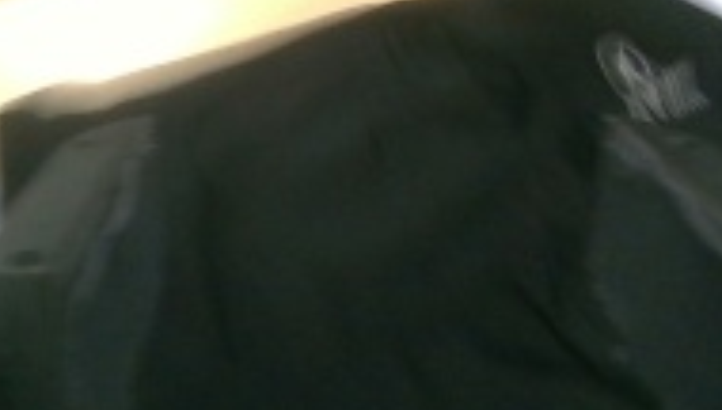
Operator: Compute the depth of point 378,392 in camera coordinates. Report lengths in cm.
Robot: Around 24.1 cm
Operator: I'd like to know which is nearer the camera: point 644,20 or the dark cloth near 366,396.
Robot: The dark cloth near 366,396
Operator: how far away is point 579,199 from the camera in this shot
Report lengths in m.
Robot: Around 0.289 m
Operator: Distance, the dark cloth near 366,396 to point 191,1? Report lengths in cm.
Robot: Around 18.9 cm
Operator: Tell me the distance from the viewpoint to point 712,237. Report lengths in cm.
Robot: Around 8.0 cm
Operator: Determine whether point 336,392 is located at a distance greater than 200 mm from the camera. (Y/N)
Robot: Y
